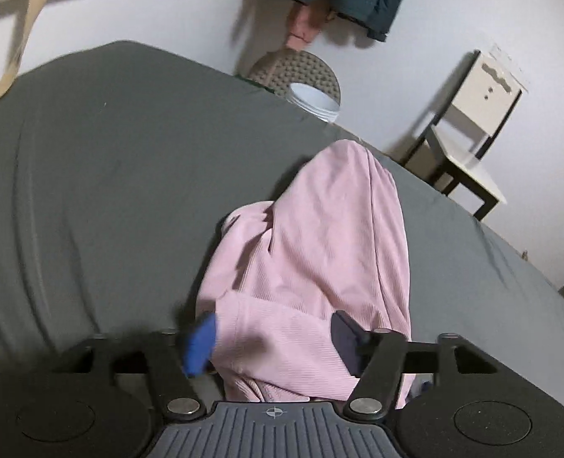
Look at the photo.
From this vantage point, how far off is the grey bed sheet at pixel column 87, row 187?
approx. 23.7 cm
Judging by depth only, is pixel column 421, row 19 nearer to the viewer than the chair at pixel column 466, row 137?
yep
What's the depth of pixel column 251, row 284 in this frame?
approx. 23.4 cm
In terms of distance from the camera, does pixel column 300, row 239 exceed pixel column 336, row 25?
nope
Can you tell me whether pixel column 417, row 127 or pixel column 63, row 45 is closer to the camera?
pixel column 63, row 45
